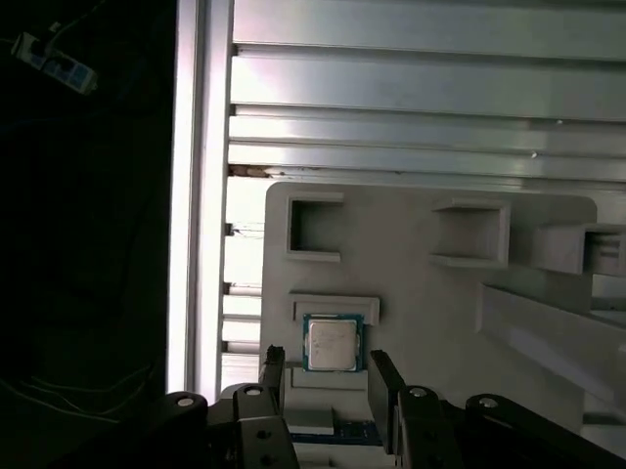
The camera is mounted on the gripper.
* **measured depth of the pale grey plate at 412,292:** 25.4 cm.
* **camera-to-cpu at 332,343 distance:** 24.2 cm.
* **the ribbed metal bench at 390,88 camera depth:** 25.6 cm.
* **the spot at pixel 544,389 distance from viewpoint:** 25.7 cm.
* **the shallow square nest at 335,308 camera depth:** 24.5 cm.
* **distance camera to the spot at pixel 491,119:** 25.7 cm.
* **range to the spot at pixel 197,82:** 25.7 cm.
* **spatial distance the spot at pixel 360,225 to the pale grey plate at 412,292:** 5.6 cm.
